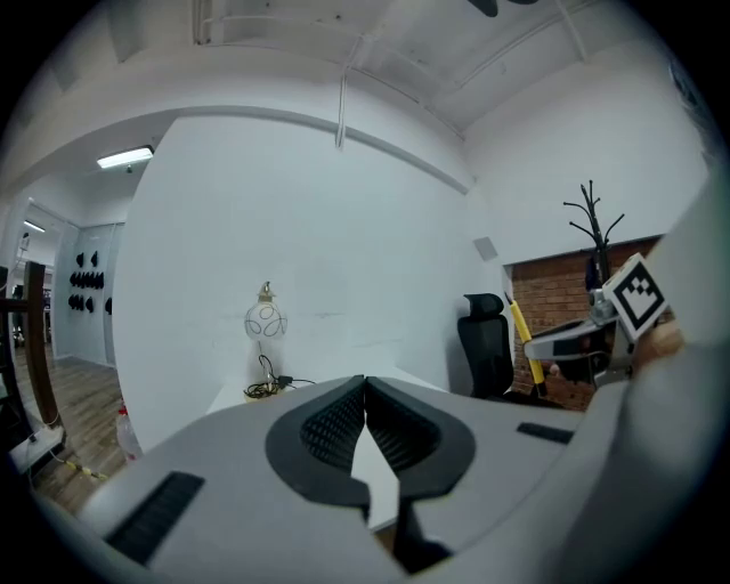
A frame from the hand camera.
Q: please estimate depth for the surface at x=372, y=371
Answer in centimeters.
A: 82.3 cm
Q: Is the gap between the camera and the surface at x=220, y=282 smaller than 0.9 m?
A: yes
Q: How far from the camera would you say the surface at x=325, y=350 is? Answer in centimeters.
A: 73.3 cm
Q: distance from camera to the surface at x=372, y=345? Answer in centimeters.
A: 83.7 cm
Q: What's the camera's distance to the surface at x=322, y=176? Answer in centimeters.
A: 79.7 cm
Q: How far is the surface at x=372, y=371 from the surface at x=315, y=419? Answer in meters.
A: 0.838 m
